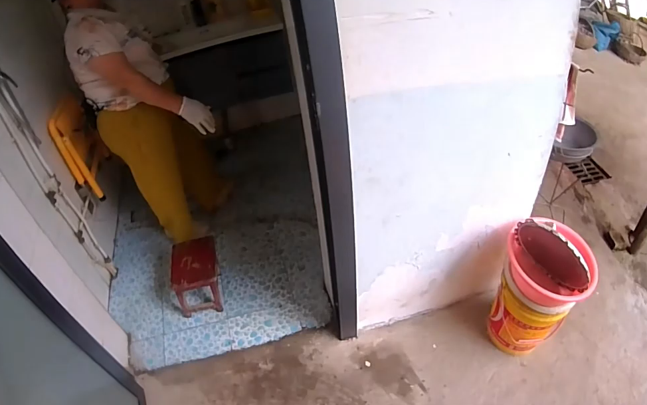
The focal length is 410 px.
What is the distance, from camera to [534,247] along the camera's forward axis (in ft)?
4.091

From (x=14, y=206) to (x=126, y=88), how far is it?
54.3 centimetres

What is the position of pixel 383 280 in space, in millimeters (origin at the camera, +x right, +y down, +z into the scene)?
(208, 259, 1371)

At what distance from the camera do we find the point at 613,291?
165.2 cm

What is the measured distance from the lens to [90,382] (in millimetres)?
1011

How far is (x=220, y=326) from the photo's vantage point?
160.8 centimetres

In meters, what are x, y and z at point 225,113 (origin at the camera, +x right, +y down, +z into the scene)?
(-0.579, -0.555, 2.416)

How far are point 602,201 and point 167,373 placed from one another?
2.632 m

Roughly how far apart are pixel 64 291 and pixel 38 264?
153mm

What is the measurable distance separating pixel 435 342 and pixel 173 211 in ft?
4.151

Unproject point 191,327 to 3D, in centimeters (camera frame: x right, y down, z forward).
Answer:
(-56.1, 53.0, 162.8)

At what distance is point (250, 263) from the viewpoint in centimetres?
185.9

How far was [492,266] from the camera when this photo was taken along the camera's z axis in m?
1.522

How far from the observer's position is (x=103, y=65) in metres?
1.165

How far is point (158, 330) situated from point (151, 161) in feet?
2.417

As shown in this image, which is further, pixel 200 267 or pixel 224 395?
pixel 200 267

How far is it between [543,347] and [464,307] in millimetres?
401

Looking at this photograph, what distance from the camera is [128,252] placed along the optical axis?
1.958 m

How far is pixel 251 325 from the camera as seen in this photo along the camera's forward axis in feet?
5.307
